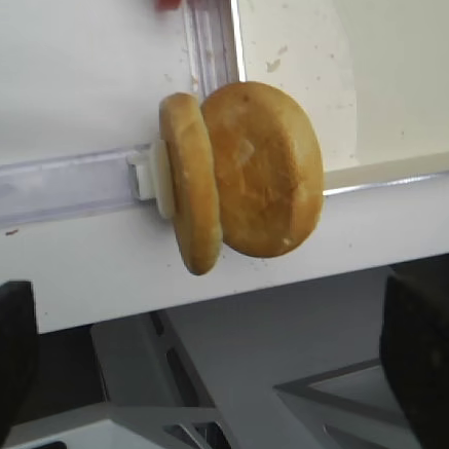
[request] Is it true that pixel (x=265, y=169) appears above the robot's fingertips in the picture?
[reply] Yes.
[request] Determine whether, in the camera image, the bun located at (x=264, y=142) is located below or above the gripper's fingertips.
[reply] In the camera image, the bun located at (x=264, y=142) is above the gripper's fingertips.
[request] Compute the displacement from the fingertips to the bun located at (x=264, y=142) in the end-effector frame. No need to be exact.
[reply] The hand-frame displacement from the fingertips to the bun located at (x=264, y=142) is 27 millimetres right, 8 millimetres up and 129 millimetres forward.
